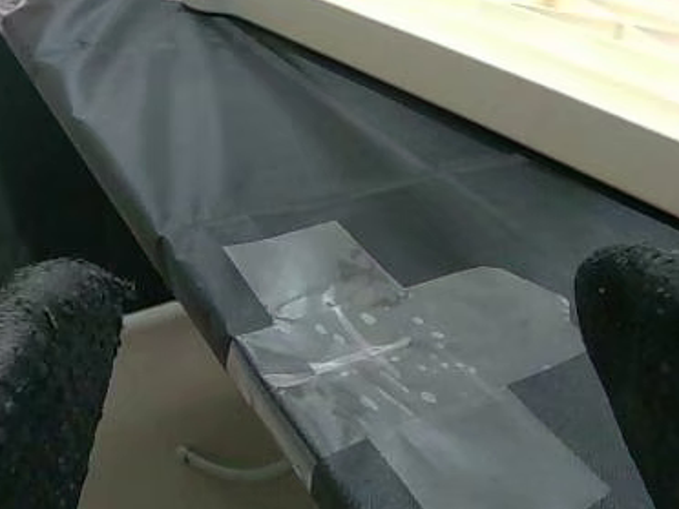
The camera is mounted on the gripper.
Q: How far does the camera sit from the spot at pixel 232,212 in cm? Just the number.
A: 32.8
Q: distance camera the spot at pixel 59,425
In cm, please. Just the number.
A: 7.8
Q: Would the spot at pixel 291,407 be more than 40 centimeters from the camera in this shot? Return a boolean.
A: False
Q: The spot at pixel 438,338 or the spot at pixel 19,495: which one is farther away from the camera?
A: spot at pixel 438,338
Q: How far from the camera would you say the spot at pixel 632,285 is in cm? Just the number.
A: 9.0
